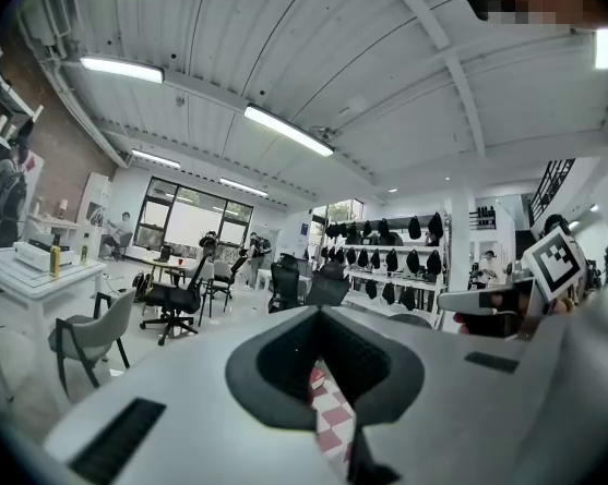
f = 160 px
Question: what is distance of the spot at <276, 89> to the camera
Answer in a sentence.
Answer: From where the picture was taken, the spot at <276, 89> is about 139.8 centimetres away.

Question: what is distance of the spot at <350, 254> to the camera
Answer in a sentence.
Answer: From where the picture was taken, the spot at <350, 254> is about 243.8 centimetres away.

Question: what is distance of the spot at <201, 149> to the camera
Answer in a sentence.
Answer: From where the picture was taken, the spot at <201, 149> is about 283.7 centimetres away.

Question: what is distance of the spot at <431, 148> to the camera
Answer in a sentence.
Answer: From where the picture was taken, the spot at <431, 148> is about 172.4 centimetres away.

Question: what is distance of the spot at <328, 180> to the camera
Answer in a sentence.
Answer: From where the picture was taken, the spot at <328, 180> is about 342.8 centimetres away.

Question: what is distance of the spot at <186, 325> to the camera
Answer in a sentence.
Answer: From where the picture was taken, the spot at <186, 325> is about 156.6 centimetres away.

